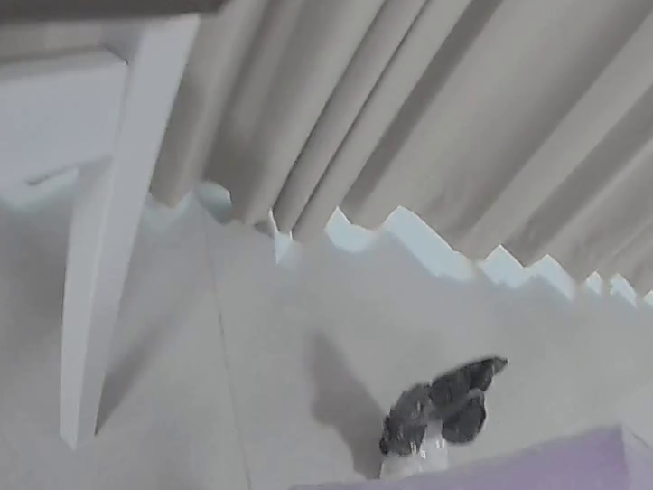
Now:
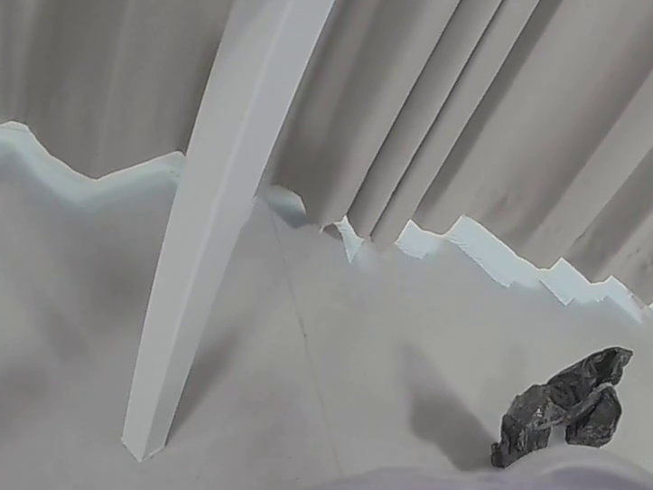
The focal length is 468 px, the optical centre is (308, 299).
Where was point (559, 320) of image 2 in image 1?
[484, 306]
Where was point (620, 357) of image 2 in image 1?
[494, 365]
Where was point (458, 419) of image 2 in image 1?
[361, 406]
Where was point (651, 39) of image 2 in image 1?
[589, 41]
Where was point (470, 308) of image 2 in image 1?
[390, 294]
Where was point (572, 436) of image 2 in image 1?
[444, 433]
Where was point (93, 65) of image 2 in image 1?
hidden
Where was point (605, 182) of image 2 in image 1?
[533, 176]
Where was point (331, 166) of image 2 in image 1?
[257, 163]
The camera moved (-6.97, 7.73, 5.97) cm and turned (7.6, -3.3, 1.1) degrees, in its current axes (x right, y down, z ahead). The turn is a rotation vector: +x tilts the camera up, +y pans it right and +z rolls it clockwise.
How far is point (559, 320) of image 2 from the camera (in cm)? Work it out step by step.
In image 1: (484, 306)
Lens distortion: too large to triangulate
Depth by eye: about 81.7 cm
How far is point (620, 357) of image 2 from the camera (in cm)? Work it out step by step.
In image 1: (494, 365)
Lens distortion: too large to triangulate
Depth by eye: about 41.1 cm
